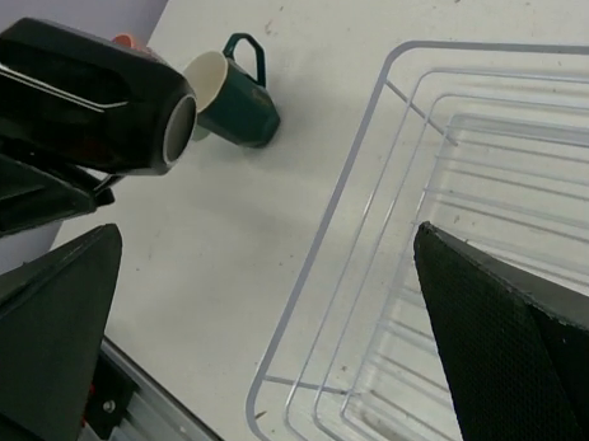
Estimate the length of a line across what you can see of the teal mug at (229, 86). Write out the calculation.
Physical size ≈ 11.0 cm
Edge pixels: (221, 52), (244, 145)
Size in pixels = √((244 − 221)² + (145 − 52)²) = 96 px
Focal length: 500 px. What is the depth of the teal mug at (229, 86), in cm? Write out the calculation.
Distance from the camera = focal length × physical size / size in pixels = 500 × 11.0 / 96 = 57.3 cm
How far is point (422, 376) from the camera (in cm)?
39.0
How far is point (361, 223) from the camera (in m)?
0.47
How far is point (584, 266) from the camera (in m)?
0.35
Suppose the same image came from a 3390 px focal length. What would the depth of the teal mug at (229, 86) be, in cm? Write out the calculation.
Distance from the camera = focal length × physical size / size in pixels = 3390 × 11.0 / 96 = 388.4 cm
